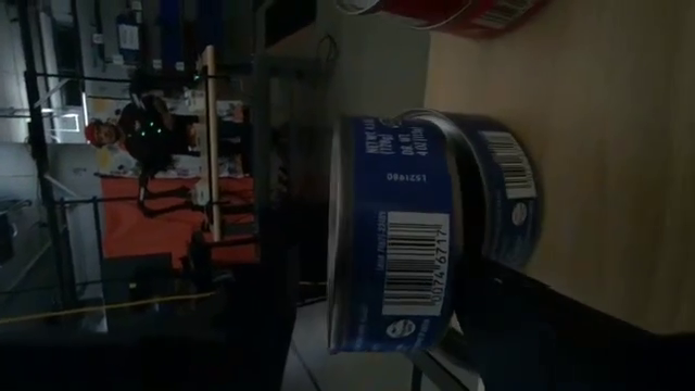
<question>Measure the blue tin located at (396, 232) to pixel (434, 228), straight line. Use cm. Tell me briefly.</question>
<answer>Looks like 1.0 centimeters.</answer>
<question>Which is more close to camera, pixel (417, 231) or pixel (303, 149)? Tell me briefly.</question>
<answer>It looks like pixel (417, 231) is nearer.</answer>
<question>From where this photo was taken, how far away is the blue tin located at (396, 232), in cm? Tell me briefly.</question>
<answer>The camera is 9.3 centimeters from the blue tin located at (396, 232).</answer>
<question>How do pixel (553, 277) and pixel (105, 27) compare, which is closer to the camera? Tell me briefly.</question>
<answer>Closer: pixel (553, 277)</answer>
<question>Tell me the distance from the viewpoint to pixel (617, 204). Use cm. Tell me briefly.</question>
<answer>11.2 centimeters or so.</answer>
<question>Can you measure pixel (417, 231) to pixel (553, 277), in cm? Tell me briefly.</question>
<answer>The distance is about 7.5 centimeters.</answer>
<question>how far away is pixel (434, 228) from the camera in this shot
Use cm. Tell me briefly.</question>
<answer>I'd say 9.4 centimeters.</answer>
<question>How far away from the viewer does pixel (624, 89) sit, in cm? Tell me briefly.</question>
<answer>10.8 centimeters.</answer>
